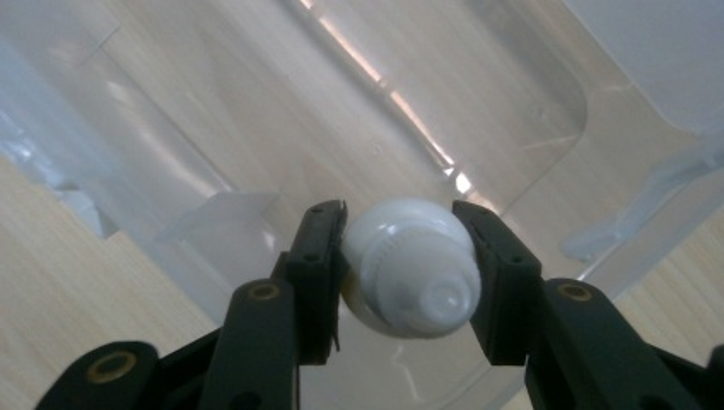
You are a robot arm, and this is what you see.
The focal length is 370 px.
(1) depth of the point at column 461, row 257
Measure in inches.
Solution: 2.9 in, roughly.
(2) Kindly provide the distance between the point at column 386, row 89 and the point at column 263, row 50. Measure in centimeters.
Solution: My estimate is 6.9 cm.
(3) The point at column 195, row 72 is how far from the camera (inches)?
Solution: About 7.7 in.
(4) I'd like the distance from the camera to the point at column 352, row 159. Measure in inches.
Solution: I'd say 7.9 in.
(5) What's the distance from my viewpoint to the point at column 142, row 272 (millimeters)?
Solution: About 201 mm.
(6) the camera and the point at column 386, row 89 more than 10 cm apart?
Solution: yes
